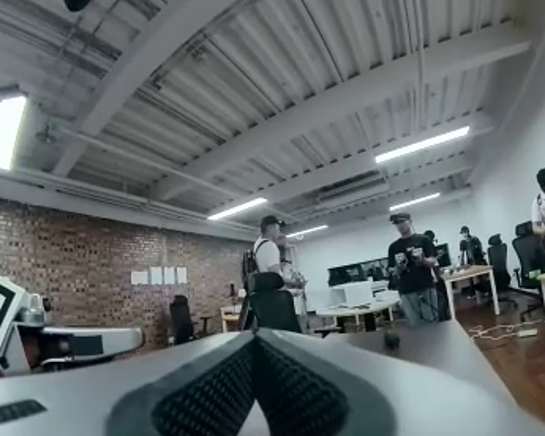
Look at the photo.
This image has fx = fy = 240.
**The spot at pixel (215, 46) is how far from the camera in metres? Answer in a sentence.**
The distance from the camera to the spot at pixel (215, 46) is 1.68 m.

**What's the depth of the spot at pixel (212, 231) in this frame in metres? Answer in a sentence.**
Looking through the camera, the spot at pixel (212, 231) is about 4.94 m away.

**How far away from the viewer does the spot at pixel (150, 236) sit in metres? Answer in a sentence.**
Looking through the camera, the spot at pixel (150, 236) is about 3.94 m away.

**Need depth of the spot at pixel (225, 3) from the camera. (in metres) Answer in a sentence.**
The distance between the camera and the spot at pixel (225, 3) comes out to 1.08 m.

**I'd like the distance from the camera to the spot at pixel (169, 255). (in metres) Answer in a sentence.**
Judging by eye, the spot at pixel (169, 255) is 4.21 m from the camera.

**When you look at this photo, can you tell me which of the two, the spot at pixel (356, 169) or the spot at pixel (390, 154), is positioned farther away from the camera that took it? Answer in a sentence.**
Comparing how far the spot at pixel (356, 169) and the spot at pixel (390, 154) are from the camera, the farther is the spot at pixel (356, 169).

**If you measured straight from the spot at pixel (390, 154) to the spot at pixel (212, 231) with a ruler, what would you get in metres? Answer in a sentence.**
The real-world distance between the spot at pixel (390, 154) and the spot at pixel (212, 231) is approximately 3.68 m.

